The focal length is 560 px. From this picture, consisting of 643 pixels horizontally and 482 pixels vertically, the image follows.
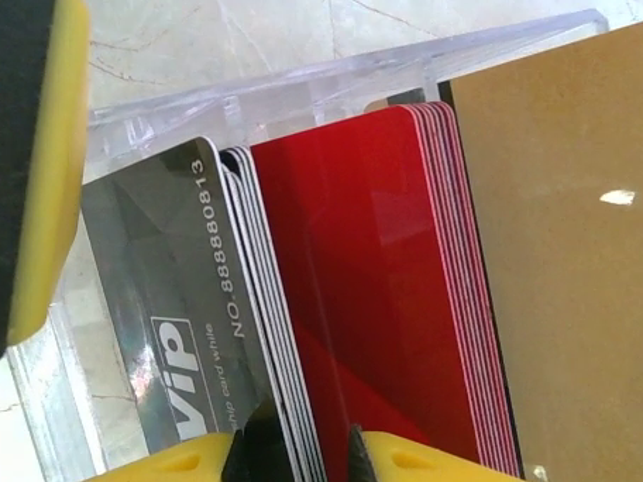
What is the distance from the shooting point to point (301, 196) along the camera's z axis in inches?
3.64

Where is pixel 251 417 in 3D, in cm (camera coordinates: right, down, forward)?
(-1.1, 2.8, 8.6)

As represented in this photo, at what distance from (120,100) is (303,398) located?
0.086 metres

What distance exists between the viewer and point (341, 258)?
0.303 ft

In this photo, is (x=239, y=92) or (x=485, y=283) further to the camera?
(x=239, y=92)

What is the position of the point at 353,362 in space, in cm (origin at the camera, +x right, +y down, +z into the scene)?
(0.5, 2.1, 9.5)

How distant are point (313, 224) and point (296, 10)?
7.9 centimetres

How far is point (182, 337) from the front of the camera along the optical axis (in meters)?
0.096

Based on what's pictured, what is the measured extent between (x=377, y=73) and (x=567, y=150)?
73 millimetres

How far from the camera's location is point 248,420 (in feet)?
0.285

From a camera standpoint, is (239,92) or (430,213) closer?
(430,213)

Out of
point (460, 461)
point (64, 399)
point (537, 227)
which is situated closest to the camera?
point (460, 461)

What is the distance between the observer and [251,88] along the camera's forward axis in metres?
0.142

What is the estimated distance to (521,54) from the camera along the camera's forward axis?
174mm

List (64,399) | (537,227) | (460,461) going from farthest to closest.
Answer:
(64,399), (537,227), (460,461)

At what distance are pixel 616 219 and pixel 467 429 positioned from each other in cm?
4.3

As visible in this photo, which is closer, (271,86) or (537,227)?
(537,227)

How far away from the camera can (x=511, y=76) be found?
96 mm

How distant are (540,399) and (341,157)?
0.058 meters

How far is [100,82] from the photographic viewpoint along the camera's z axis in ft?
0.421

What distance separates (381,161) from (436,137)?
1.0cm

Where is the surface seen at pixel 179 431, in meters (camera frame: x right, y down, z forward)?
(-0.028, 0.037, 0.105)

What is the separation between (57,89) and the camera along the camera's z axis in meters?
0.051
